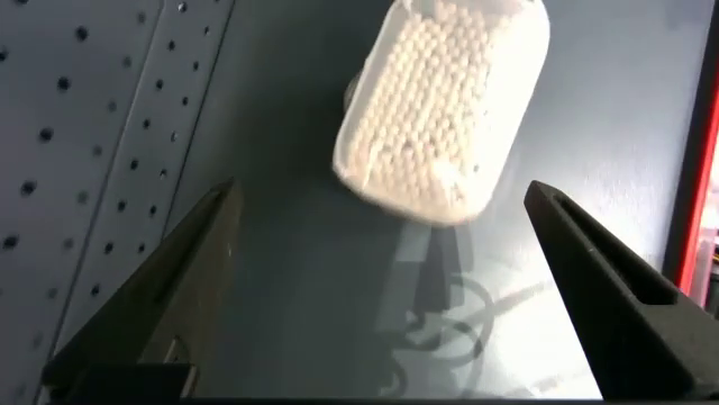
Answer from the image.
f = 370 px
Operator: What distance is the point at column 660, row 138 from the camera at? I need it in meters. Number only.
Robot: 0.191
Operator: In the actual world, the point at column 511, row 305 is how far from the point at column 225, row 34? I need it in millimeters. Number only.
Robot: 267
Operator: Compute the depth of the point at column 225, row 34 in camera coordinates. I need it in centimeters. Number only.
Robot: 27.2
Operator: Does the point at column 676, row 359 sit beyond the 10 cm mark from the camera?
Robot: no
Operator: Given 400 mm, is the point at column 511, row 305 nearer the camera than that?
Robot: yes
